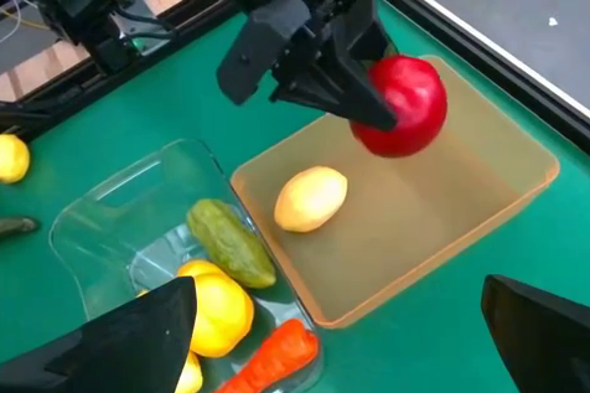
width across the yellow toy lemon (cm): 5.4
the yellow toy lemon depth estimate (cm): 39.3
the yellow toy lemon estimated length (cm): 8.0
